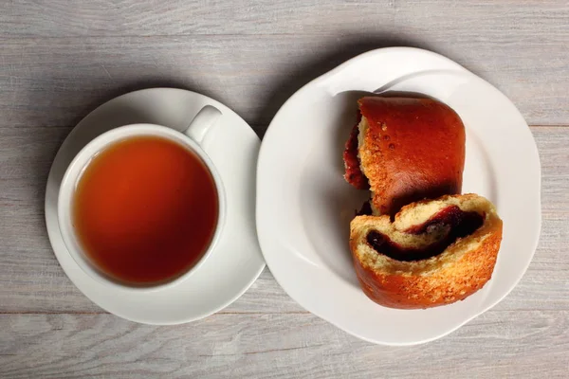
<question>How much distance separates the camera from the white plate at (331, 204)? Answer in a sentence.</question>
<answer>Judging by eye, the white plate at (331, 204) is 22.7in from the camera.</answer>
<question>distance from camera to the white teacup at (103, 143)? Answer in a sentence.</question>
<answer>Seen from the camera, the white teacup at (103, 143) lies at a depth of 20.1in.</answer>
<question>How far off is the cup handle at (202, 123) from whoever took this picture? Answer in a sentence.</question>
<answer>The cup handle at (202, 123) lies at roughly 19.9in from the camera.</answer>
